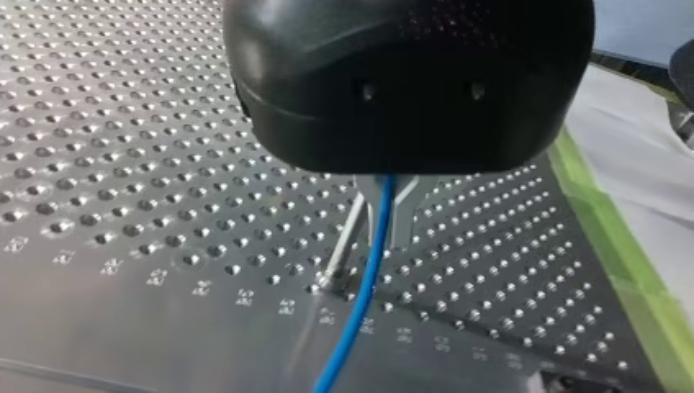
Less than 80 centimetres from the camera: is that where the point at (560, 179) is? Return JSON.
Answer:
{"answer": true}
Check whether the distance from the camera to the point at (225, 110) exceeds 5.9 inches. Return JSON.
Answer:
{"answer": true}
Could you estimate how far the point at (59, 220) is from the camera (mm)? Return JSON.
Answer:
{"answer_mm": 233}
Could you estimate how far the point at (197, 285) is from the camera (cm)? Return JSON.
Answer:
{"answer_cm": 22.9}
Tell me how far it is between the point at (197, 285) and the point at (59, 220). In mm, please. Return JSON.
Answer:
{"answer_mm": 72}
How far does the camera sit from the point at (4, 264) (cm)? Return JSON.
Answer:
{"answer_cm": 20.7}
